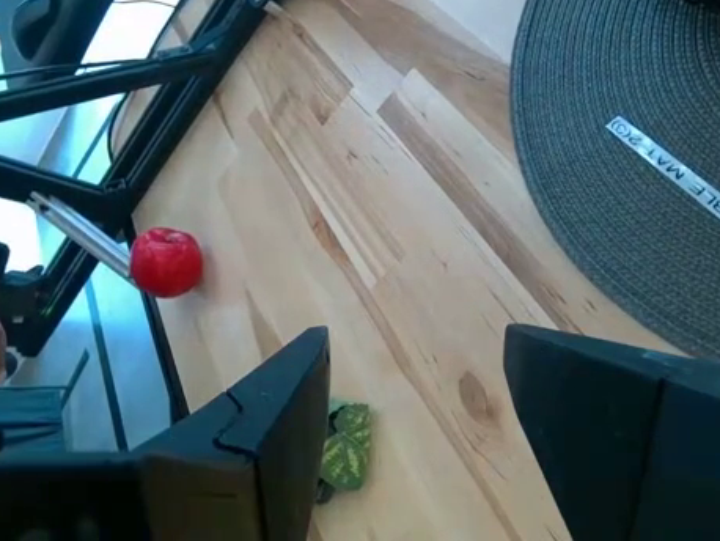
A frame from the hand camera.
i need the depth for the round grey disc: Approx. 28.7 centimetres.
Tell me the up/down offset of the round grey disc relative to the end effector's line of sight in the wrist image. Up by 6.4 centimetres.
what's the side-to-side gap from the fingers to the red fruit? Left by 19.9 centimetres.
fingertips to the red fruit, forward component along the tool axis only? Approx. 33.6 centimetres.
